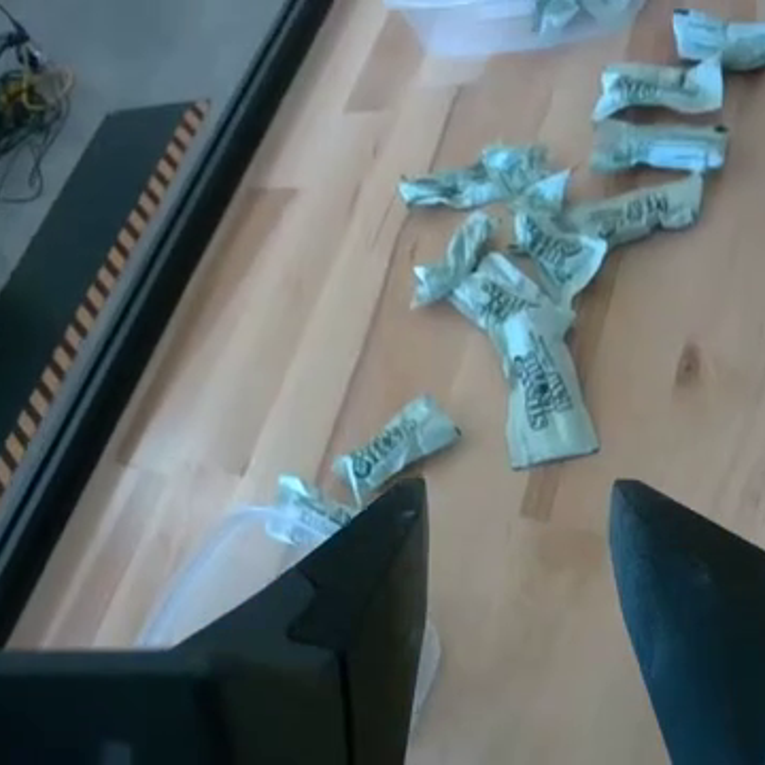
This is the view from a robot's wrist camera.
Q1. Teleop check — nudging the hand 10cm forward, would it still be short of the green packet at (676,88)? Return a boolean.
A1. true

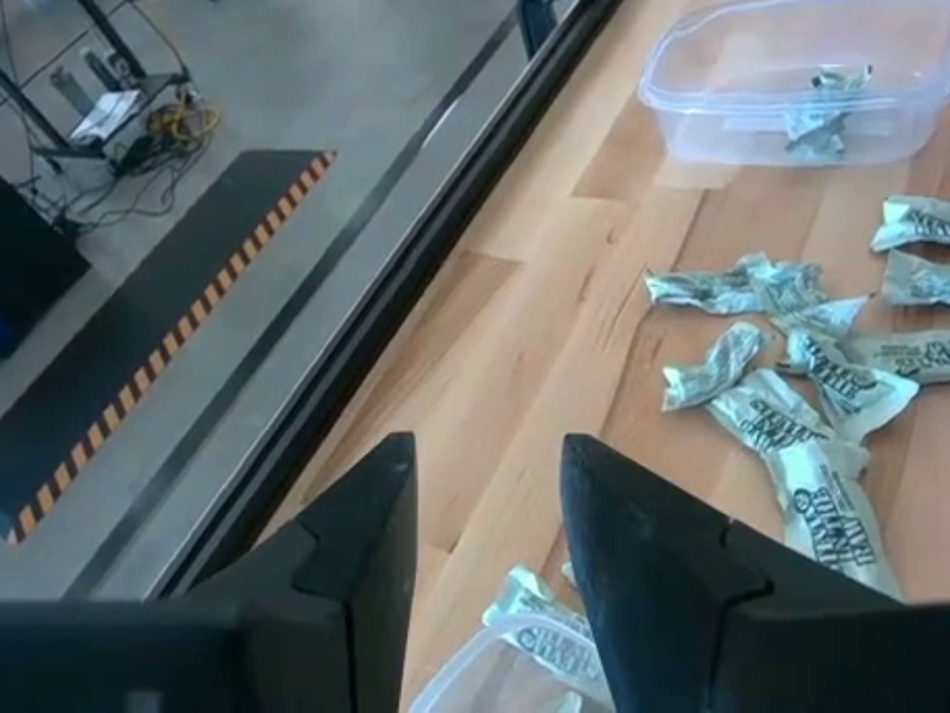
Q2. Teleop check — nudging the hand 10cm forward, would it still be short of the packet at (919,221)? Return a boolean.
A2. true

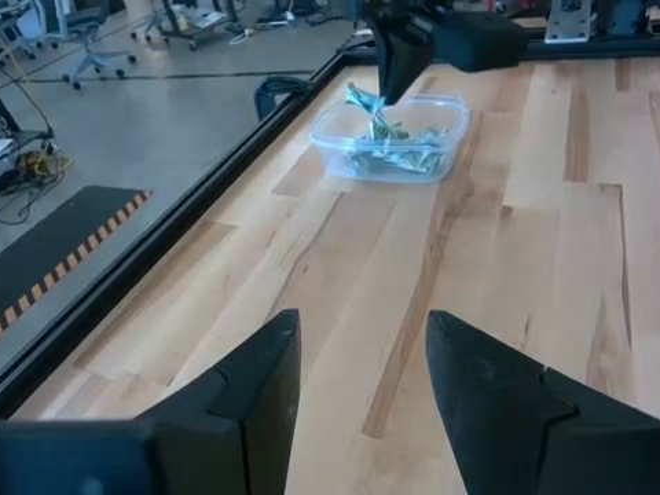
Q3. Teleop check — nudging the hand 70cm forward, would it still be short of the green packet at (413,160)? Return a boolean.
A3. false

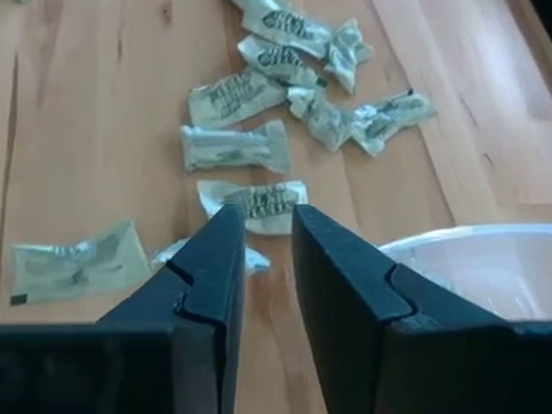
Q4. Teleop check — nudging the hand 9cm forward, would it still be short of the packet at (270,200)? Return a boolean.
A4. true

